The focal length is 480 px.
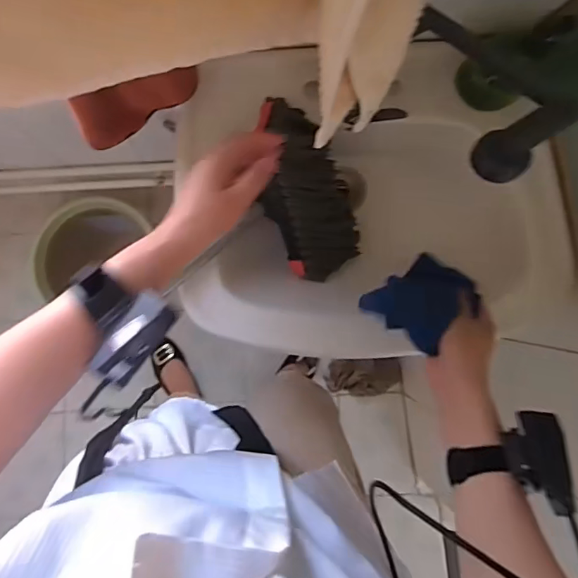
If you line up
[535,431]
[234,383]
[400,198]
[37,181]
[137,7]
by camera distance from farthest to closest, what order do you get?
[234,383]
[37,181]
[400,198]
[535,431]
[137,7]

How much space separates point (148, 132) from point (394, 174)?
0.661 metres

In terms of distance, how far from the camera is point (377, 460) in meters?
1.292

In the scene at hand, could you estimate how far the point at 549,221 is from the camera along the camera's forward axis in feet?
2.307

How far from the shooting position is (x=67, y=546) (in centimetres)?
25.4

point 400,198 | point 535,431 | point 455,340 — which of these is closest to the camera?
point 535,431

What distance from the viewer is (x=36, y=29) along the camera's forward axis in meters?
0.203

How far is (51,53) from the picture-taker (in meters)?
0.227

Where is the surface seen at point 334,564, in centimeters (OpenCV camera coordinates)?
(2.0, 14.6, 31.8)

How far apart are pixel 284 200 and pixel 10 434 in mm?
408

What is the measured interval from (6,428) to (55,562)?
0.117 metres

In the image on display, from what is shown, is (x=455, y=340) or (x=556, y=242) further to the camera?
(x=556, y=242)

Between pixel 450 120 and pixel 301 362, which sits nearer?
pixel 450 120

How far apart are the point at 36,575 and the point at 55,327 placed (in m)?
0.156

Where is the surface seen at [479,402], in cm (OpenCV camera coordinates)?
(17.0, 9.3, 51.7)

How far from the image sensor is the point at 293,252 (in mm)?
694

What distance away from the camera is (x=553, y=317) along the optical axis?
28.66 inches

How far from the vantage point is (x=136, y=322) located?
0.349 m

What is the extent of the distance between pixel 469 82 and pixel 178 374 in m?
1.035

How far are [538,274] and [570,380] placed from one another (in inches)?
5.39

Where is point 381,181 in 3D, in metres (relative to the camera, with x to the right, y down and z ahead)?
(0.153, -0.193, 0.829)

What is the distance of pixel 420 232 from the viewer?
2.726 feet

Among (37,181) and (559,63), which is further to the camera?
(37,181)
